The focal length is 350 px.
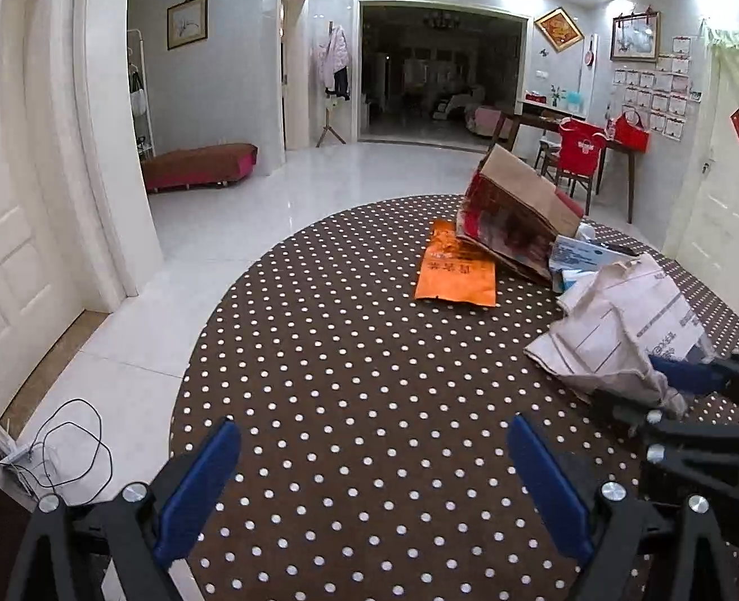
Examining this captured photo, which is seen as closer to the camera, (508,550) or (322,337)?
(508,550)

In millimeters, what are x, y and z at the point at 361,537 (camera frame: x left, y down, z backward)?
(4, 100, -122)

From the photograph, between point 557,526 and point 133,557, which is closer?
point 133,557

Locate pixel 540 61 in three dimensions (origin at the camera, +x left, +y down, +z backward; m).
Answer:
(-2.194, -3.178, -3.326)

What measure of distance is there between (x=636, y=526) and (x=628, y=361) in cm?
14.2

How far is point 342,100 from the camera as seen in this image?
396.3cm

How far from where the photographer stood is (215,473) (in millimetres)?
84

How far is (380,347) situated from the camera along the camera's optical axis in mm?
217

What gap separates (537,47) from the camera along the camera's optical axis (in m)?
3.224

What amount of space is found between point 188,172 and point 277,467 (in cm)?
333.1

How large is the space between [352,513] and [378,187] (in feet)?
9.244

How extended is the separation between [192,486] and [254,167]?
3434 millimetres

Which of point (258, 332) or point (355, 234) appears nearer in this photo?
point (258, 332)

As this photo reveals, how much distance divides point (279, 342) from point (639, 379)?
223 mm

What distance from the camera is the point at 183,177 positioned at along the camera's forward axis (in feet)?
9.131

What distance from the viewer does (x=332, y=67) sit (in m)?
3.575

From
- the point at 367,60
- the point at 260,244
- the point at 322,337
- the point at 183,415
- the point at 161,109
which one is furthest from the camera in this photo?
the point at 367,60

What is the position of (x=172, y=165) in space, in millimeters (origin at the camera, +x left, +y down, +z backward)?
(1854, -1309, -2726)

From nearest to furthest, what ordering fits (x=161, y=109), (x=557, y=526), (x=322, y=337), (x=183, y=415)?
(x=557, y=526), (x=183, y=415), (x=322, y=337), (x=161, y=109)

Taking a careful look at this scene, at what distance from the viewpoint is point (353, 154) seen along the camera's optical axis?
12.408 feet

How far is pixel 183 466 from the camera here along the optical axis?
74mm

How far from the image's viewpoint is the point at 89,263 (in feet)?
3.924

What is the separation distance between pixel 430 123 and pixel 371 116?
0.923 metres
